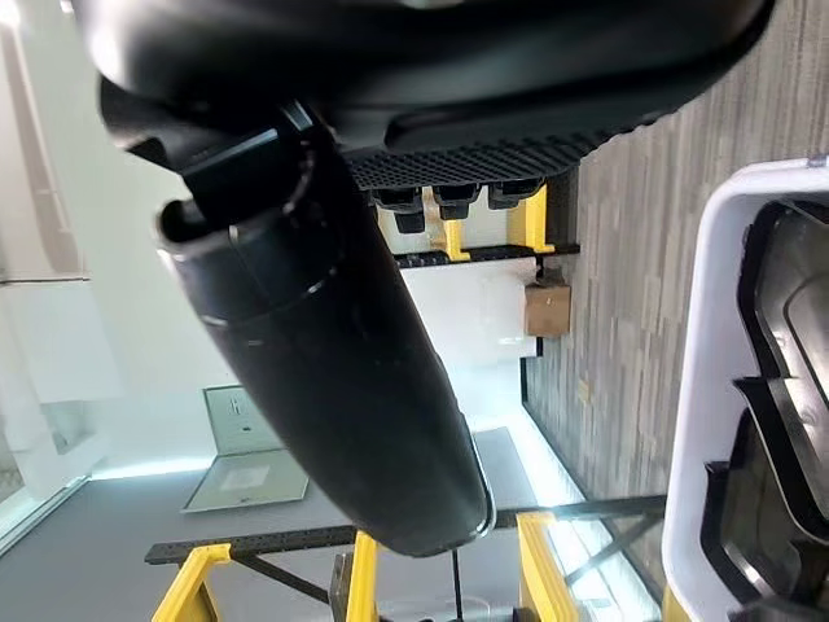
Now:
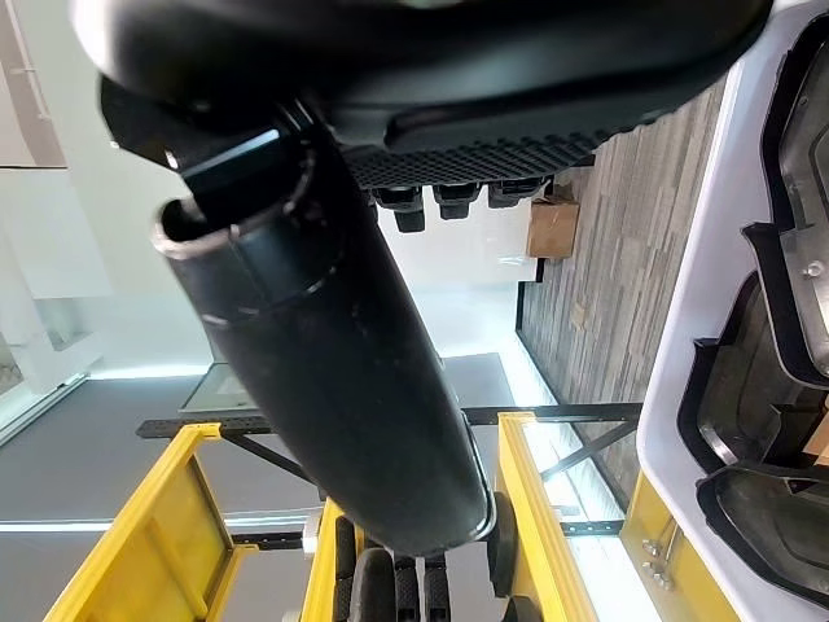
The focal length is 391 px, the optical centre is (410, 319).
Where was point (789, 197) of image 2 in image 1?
[772, 352]
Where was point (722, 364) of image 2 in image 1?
[735, 486]
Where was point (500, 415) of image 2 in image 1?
[519, 517]
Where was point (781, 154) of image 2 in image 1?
[758, 312]
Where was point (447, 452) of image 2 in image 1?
on the gripper
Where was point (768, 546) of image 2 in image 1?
out of view
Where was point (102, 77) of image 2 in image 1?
on the gripper
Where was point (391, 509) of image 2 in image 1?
on the gripper
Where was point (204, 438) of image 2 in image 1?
[213, 562]
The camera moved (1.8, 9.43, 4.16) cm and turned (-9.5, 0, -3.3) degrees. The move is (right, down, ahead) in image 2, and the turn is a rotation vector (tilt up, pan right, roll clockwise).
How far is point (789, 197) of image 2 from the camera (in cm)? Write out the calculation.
Match in image 1: (772, 352)
Lens distortion: small
Corrected for the turn = (772, 352) rotated by (9.5, 0, 3.3) degrees = (770, 308)
Disparity in y = 308 - 197 = 111 px
Pixels from centre = 308 - 319 = -11 px
Depth = (focal length * move down - pixels from centre * move ahead) / disparity = (391 * 9.43 - (-11) * 4.16) / 111 = (3687.13 - (-45.76)) / 111 = 3732.89 / 111 = 33.6 cm
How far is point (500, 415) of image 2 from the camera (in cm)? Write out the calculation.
Match in image 1: (519, 517)
Lens distortion: small
Corrected for the turn = (519, 517) rotated by (9.5, 0, 3.3) degrees = (503, 447)
Disparity in y = 447 - 415 = 32 px
Pixels from centre = 447 - 319 = 128 px
Depth = (focal length * move down - pixels from centre * move ahead) / disparity = (391 * 9.43 - 128 * 4.16) / 32 = (3687.13 - 532.48) / 32 = 3154.65 / 32 = 98.6 cm
